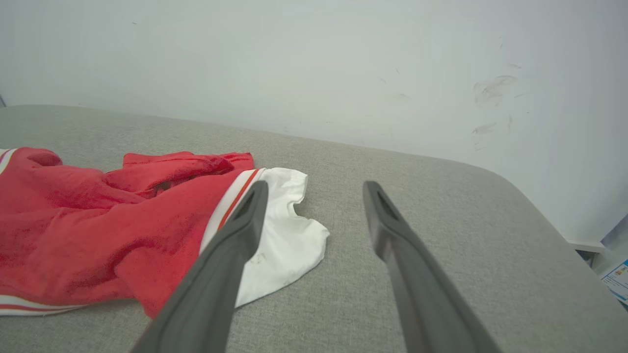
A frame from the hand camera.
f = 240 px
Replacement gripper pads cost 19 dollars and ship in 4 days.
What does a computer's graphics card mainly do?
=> A graphics card mainly renders the images and video that are shown on the screen.
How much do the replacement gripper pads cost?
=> The replacement gripper pads cost 19 dollars.
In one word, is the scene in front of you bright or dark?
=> Bright
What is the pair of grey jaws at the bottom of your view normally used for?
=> They are normally used for gripping and picking up objects.
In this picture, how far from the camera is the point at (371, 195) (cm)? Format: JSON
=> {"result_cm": 9.6}
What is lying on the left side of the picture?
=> A crumpled red and white cloth
